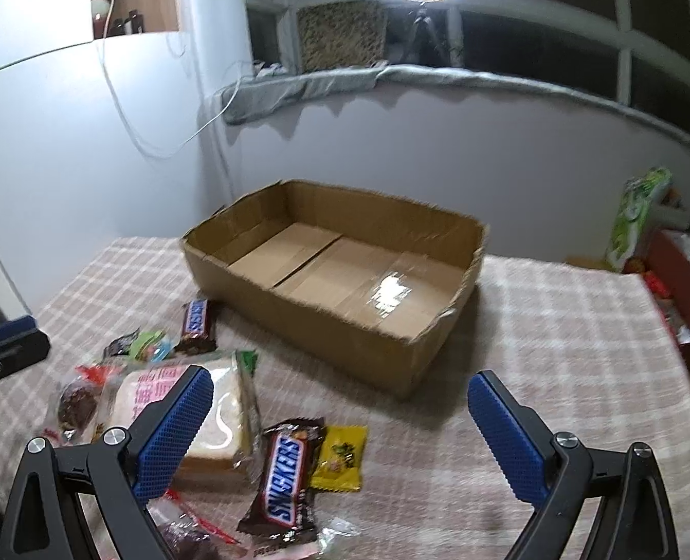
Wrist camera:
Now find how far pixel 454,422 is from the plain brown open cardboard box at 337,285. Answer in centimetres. roughly 17.0 cm
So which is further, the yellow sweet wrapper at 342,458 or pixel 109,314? pixel 109,314
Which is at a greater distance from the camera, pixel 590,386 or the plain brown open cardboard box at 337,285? the plain brown open cardboard box at 337,285
